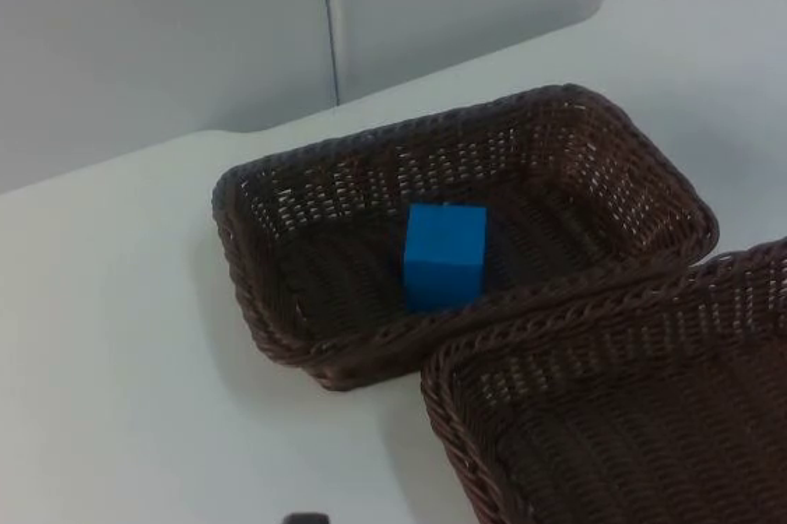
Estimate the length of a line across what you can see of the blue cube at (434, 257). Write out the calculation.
Actual span ≈ 4.9 cm
Edge pixels: (404, 257), (484, 259)
Span in the image = √((484 − 404)² + (259 − 257)²) = 80 px
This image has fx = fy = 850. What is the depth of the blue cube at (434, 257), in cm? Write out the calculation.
Depth = focal length × actual span / span in the image = 850 × 4.9 / 80 = 52.1 cm
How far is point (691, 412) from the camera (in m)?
0.505
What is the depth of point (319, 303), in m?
0.578
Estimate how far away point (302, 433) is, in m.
0.529
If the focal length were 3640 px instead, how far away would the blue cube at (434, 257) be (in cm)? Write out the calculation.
Depth = focal length × actual span / span in the image = 3640 × 4.9 / 80 = 222.9 cm
